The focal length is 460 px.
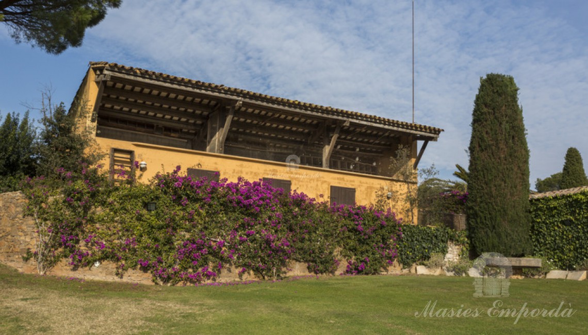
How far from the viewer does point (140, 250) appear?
502 inches

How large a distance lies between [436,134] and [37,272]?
51.1 ft

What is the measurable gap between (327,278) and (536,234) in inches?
341

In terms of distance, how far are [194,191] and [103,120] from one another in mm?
5568

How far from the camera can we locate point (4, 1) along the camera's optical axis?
12.1 metres

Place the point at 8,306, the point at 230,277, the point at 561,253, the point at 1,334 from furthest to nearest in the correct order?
the point at 561,253
the point at 230,277
the point at 8,306
the point at 1,334

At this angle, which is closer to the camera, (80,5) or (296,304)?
(296,304)

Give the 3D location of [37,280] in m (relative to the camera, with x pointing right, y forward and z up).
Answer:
(-6.12, 11.10, -2.71)

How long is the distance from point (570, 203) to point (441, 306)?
10057 mm

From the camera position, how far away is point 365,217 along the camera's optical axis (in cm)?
1677

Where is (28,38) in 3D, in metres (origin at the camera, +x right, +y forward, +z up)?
(-7.46, 13.06, 3.62)

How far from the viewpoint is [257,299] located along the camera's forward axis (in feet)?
34.5

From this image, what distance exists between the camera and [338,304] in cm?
979

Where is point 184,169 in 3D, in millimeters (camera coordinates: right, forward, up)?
(-3513, 14883, -58)

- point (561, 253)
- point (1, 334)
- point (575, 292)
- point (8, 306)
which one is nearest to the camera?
point (1, 334)

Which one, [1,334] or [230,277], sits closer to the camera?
[1,334]

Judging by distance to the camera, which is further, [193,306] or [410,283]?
[410,283]

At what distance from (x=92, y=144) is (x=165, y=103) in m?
3.61

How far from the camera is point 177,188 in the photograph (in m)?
13.8

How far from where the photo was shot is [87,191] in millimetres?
12594

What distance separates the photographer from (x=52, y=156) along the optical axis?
42.6ft

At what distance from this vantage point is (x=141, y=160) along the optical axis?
1429 centimetres

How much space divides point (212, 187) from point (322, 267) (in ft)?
14.7
